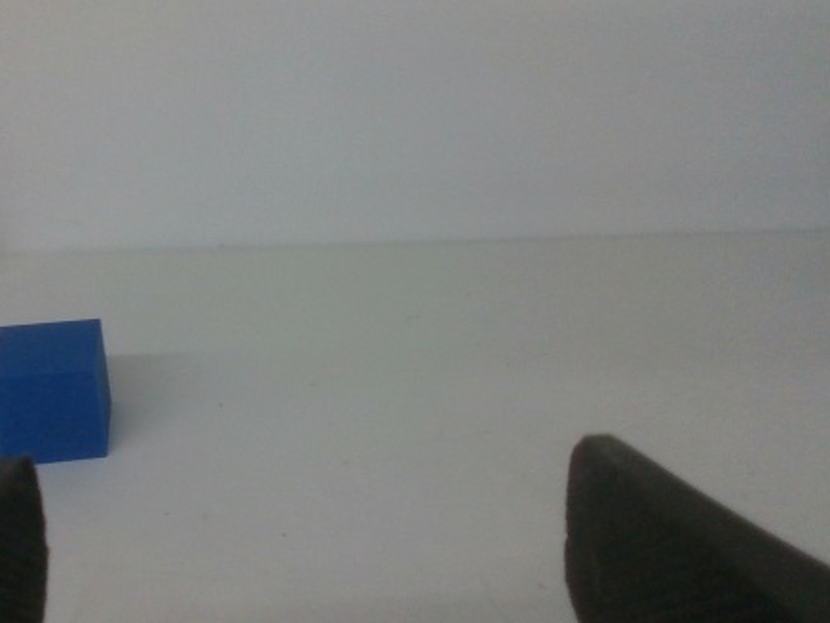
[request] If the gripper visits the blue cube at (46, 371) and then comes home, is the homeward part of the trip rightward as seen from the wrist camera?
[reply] Yes
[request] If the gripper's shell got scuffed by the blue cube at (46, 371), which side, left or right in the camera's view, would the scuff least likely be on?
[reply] Right
